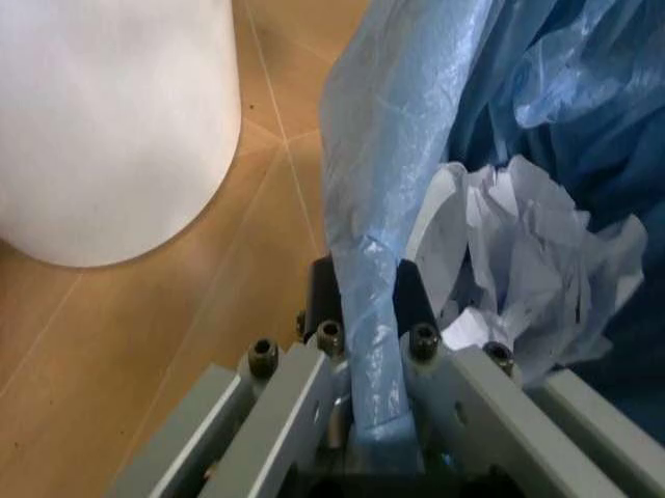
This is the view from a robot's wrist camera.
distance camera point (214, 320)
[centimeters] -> Somewhere near 38.4 centimeters.
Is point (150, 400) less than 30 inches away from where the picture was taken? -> yes
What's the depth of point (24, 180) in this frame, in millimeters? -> The depth is 261 millimeters.
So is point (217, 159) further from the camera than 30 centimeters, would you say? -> yes
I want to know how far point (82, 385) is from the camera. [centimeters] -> It's about 34.6 centimeters away.
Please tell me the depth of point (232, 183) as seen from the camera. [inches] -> Depth: 17.3 inches.
